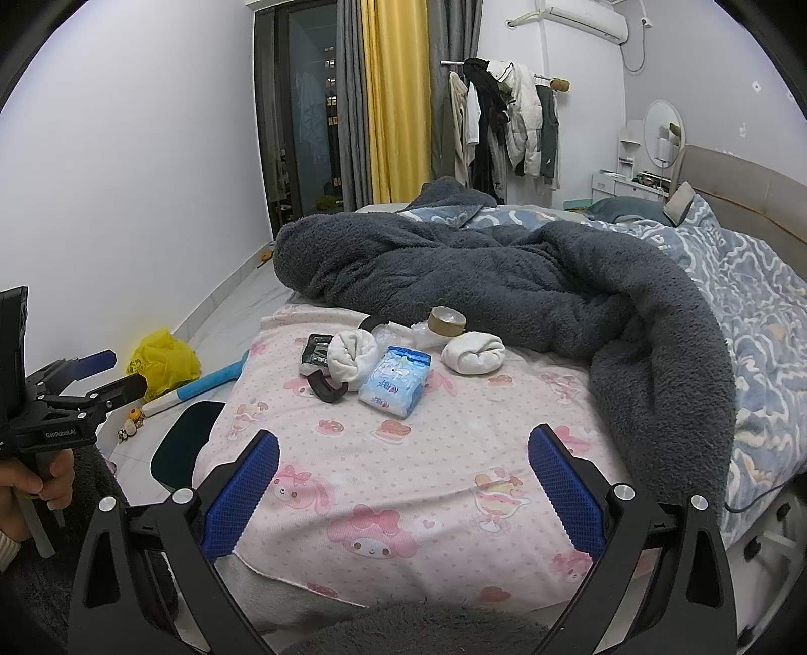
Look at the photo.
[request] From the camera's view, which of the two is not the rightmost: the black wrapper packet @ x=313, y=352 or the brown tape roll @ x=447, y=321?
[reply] the black wrapper packet
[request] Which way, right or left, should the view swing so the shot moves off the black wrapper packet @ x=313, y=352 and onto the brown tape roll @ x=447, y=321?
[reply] right
